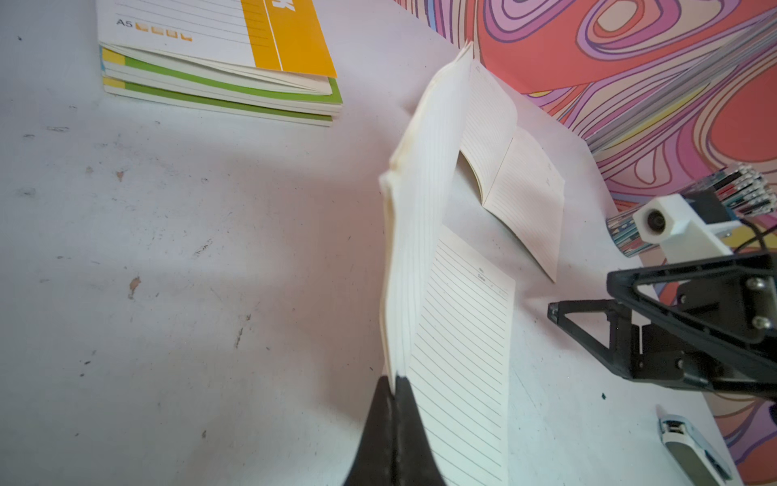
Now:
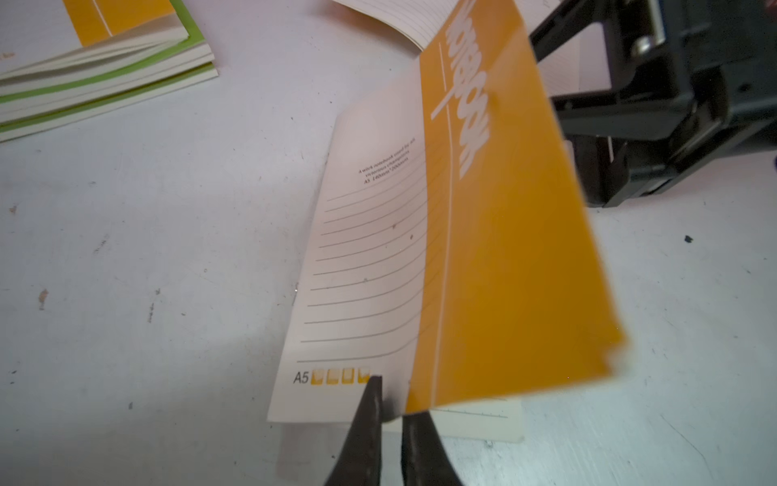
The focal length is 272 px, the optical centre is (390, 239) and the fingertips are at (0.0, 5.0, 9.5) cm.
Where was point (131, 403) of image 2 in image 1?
[206, 430]
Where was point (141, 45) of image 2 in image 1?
[294, 83]
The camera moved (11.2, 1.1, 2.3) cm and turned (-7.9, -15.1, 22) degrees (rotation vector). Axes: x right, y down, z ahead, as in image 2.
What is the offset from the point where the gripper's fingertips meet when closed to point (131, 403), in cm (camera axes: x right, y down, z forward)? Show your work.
Match in image 1: (206, 430)
Lens distortion: small
Corrected for the turn = (206, 430) rotated by (7.9, 15.1, -22) degrees = (366, 397)
Disparity in x = 366 - 131 = 235 px
Pixels from centre = 366 - 390 = -24 px
Depth = (focal length * move right - pixels from centre * move ahead) / disparity = (272 * 11.2 - (-24) * 2.3) / 235 = (3046.4 - (-55.2)) / 235 = 3101.6 / 235 = 13.2 cm
Right of the camera ~ -12.6 cm
Down from the camera ~ 7.5 cm
Offset = (right, down, depth) - fingertips = (-12.6, 7.5, 13.2) - (0.0, 5.0, 9.5) = (-12.6, 2.5, 3.7) cm
Between the fingers? no
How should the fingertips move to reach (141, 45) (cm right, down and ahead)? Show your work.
Match in image 1: (294, 83)
Lens distortion: small
Corrected for the turn = (294, 83) rotated by (7.9, 15.1, -22) degrees = (306, 81)
Disparity in x = 306 - 141 = 165 px
Pixels from centre = 306 - 390 = -84 px
Depth = (focal length * move right - pixels from centre * move ahead) / disparity = (272 * 11.2 - (-84) * 2.3) / 165 = (3046.4 - (-193.2)) / 165 = 3239.6 / 165 = 19.6 cm
Right of the camera ~ -18.0 cm
Down from the camera ~ -13.1 cm
Offset = (right, down, depth) - fingertips = (-18.0, -13.1, 19.6) - (0.0, 5.0, 9.5) = (-18.0, -18.1, 10.1) cm
Between the fingers? no
